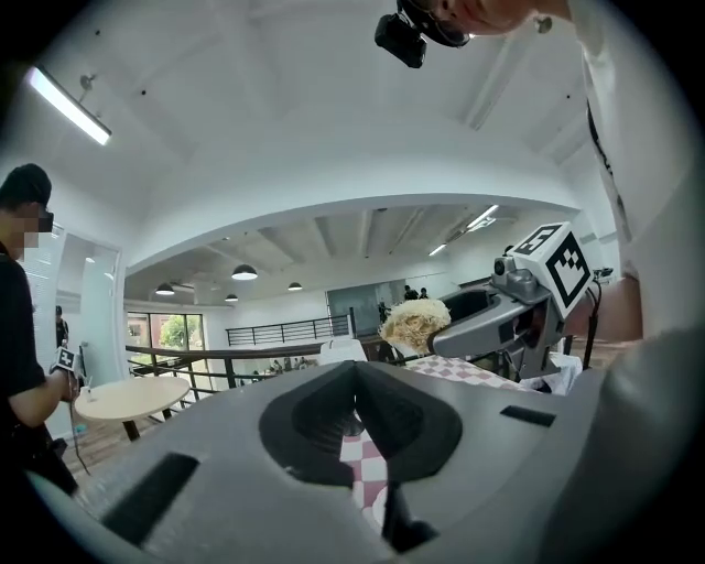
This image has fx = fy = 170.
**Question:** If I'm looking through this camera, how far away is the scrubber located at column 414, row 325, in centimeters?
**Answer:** ~15.2cm

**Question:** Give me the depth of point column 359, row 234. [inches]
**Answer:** ~216.9in

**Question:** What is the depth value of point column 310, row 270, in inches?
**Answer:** ~267.1in

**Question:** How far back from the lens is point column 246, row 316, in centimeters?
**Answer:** ~658.8cm

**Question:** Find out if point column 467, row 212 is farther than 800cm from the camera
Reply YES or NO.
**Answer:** NO

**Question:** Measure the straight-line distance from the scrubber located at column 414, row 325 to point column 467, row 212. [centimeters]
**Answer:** ~578.7cm

